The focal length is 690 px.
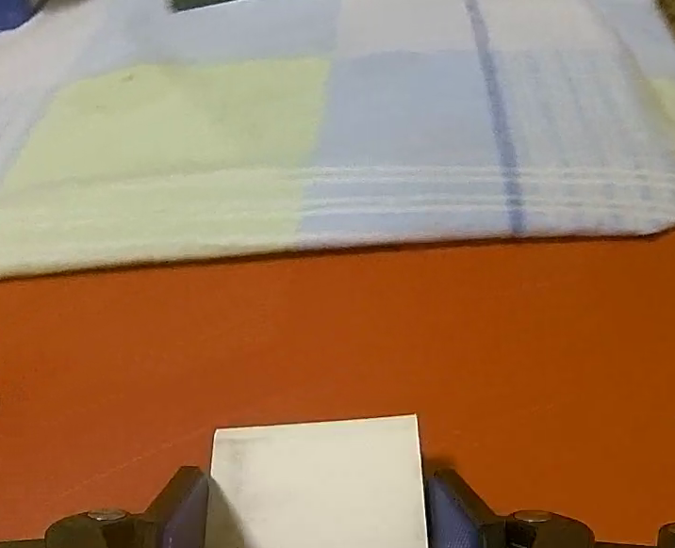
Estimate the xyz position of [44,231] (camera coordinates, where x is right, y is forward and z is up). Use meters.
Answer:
(-0.118, 0.269, 0.019)

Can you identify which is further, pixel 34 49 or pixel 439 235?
pixel 34 49

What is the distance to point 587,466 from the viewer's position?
18.0 cm

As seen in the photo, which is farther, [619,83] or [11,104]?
[11,104]

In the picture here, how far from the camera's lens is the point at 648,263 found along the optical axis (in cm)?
22.9

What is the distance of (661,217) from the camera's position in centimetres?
23.9

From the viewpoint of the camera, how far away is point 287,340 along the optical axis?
22.2 cm

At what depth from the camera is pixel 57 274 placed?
0.255 meters

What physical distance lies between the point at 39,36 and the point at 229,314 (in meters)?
0.285

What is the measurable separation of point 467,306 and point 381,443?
0.088m

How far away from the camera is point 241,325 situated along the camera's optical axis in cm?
22.8

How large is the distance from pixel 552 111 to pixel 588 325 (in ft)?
0.375

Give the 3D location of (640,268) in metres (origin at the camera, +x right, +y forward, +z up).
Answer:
(0.104, 0.227, 0.003)

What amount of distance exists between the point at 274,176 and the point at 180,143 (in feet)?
0.173

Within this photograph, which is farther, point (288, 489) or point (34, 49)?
point (34, 49)

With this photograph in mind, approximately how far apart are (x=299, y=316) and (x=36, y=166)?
0.161 meters

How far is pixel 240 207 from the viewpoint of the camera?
262 mm

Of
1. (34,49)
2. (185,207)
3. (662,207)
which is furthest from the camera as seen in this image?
(34,49)

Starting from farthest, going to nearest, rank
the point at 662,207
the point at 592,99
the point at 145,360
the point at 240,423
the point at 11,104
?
the point at 11,104 > the point at 592,99 > the point at 662,207 > the point at 145,360 > the point at 240,423

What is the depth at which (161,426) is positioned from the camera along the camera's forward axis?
0.668 ft

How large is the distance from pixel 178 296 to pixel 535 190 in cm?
13.4

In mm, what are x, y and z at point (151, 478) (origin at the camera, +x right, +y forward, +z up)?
(-53, 191, -58)

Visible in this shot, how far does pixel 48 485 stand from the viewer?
19.2 centimetres
